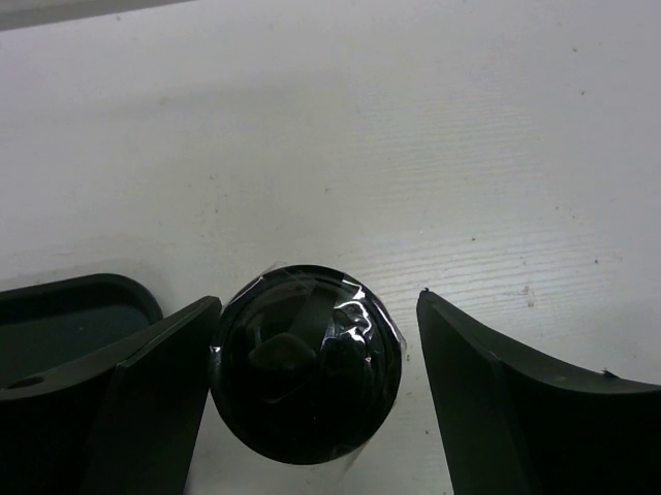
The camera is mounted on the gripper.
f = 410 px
Input: Tell me how far into the scene the surface at x=575, y=163 sits, measured from the camera. Use millimeters. No need to be exact.
Output: 246 mm
Input: Taking 100 mm as the threshold, is the surface at x=608, y=132 beyond it from the camera? Yes or no?
Output: Yes
Input: What's the distance from my viewpoint to the surface at x=226, y=371? Use millimeters. No need to be exact.
Output: 128 mm
Input: depth of the surface at x=231, y=125
Use millimeters. No need to be exact.
Output: 270 mm
